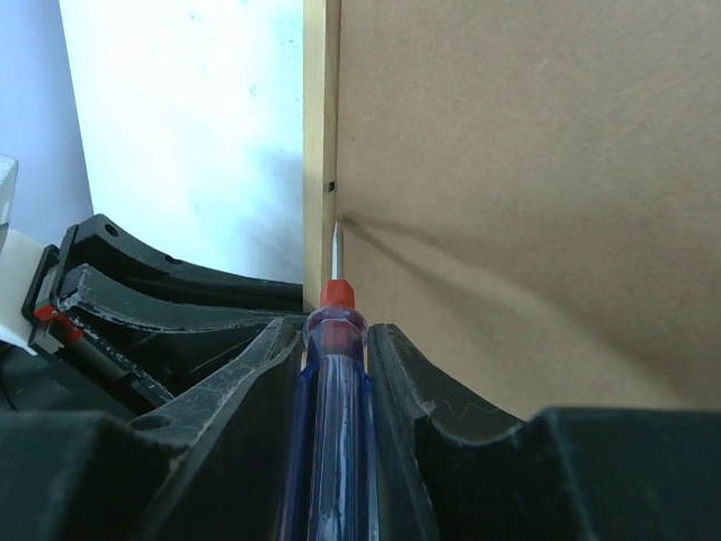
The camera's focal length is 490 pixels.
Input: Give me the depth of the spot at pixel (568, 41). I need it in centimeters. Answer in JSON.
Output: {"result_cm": 14.0}
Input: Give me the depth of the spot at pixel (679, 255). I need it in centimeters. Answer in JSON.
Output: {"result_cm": 13.4}
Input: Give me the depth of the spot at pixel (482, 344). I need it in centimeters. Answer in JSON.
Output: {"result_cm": 19.3}
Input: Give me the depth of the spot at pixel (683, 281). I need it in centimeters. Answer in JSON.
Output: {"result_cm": 13.5}
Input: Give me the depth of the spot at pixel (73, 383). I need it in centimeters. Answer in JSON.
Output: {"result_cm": 19.8}
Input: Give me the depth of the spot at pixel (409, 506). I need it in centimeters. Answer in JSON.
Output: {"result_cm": 7.6}
